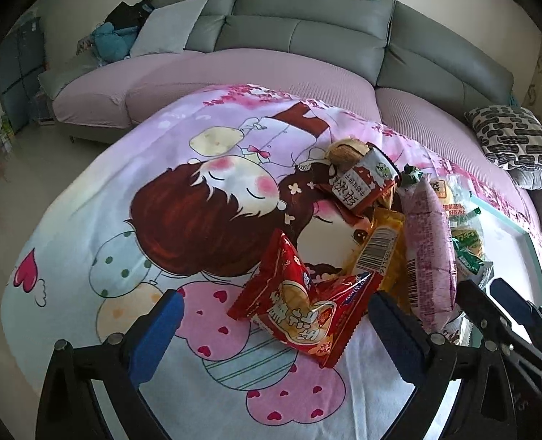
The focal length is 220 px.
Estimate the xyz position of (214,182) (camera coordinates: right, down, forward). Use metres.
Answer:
(-0.056, -0.038, 0.214)

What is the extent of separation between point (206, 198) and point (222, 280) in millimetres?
81

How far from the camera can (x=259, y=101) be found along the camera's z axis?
346 mm

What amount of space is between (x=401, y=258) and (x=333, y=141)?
0.656 feet

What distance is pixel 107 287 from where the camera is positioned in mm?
132

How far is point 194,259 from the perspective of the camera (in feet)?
0.537

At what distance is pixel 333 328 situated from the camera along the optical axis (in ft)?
0.406

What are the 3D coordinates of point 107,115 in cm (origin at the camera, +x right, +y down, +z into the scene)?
(-61.0, -39.9, 59.4)

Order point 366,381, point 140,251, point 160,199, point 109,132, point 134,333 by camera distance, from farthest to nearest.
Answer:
point 109,132
point 160,199
point 140,251
point 366,381
point 134,333

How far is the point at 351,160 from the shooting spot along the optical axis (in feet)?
0.759

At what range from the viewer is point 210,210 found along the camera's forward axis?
7.62 inches

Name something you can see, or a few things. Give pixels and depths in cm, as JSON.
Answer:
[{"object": "cloth", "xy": [94, 204], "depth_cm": 17.8}, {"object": "red packet", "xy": [304, 316], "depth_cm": 10.8}]

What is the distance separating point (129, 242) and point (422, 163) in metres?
0.423

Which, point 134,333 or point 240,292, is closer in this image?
point 134,333

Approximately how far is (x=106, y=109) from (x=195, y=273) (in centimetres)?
83.0

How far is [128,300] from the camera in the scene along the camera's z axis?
0.429ft

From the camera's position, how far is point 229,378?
11.6cm

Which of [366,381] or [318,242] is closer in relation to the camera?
[366,381]
